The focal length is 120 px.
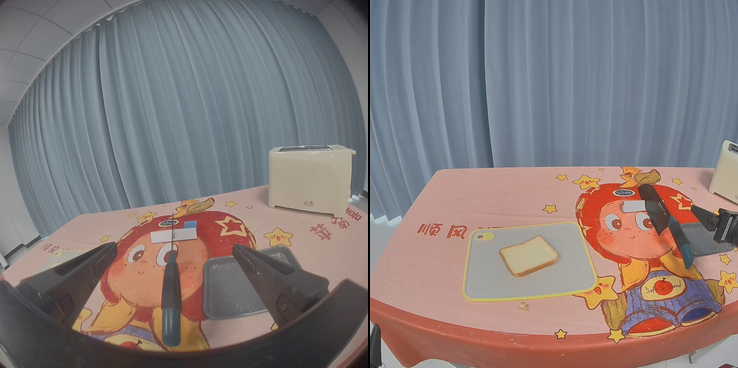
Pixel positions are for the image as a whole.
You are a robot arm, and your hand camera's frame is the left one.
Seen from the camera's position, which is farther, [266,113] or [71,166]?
[71,166]

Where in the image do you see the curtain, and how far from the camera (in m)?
(185, 119), 0.867 m

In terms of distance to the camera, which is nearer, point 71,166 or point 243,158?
point 243,158

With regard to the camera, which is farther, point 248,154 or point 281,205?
point 248,154

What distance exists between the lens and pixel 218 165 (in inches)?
36.94

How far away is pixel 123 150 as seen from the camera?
0.960 m

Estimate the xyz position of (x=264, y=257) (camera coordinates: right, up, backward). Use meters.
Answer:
(0.053, -0.047, -0.066)

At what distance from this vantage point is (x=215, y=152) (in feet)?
2.981

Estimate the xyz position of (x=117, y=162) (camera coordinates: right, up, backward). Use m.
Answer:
(-0.560, 0.178, -0.955)

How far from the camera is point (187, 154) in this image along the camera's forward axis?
942 millimetres

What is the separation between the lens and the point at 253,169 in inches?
38.12

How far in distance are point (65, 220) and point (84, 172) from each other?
998mm

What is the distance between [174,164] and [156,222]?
25.54 inches

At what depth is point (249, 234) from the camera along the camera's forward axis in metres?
0.250

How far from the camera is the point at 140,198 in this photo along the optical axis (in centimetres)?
108.7

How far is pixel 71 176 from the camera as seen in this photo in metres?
1.118

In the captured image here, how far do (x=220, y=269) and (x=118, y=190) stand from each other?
1.096 meters

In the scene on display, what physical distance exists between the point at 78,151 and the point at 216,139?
4.338 ft
